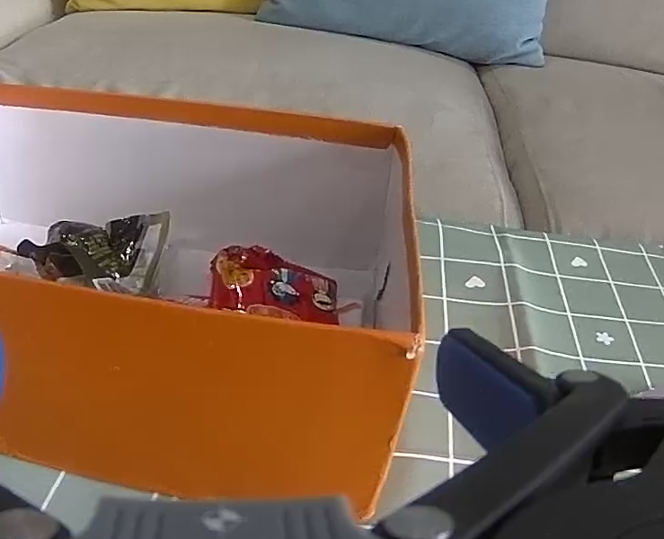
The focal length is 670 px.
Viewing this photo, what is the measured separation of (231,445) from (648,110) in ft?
2.517

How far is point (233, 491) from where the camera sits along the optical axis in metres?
0.292

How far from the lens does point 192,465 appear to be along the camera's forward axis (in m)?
0.284

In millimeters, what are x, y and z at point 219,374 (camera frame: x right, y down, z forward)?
(-42, 40, 251)

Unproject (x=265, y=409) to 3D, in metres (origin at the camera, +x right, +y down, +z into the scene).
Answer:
(-0.025, 0.055, 0.260)

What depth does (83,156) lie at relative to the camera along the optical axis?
17.06 inches

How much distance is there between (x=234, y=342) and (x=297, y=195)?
21.4 cm

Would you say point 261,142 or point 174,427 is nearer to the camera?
point 174,427

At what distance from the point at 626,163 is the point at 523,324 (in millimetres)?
342

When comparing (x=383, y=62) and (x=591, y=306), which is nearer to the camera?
(x=591, y=306)

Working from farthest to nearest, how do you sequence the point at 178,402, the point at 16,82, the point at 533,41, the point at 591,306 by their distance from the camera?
the point at 533,41 → the point at 16,82 → the point at 591,306 → the point at 178,402

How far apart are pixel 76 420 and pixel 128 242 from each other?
0.139 m

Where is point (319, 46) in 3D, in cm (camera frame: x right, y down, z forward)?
(-1.3, -30.2, 88.1)

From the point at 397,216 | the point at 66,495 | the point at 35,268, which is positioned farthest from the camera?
the point at 397,216

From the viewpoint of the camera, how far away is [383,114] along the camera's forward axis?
2.325 feet

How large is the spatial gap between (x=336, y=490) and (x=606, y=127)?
2.073 feet

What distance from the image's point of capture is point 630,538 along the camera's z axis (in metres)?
0.058

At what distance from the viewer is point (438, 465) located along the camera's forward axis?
33.9cm

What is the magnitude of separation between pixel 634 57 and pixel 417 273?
0.917 metres

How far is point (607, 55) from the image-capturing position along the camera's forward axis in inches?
39.16

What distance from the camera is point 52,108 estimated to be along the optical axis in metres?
0.415

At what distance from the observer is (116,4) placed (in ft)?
3.336

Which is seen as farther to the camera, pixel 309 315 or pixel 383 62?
pixel 383 62
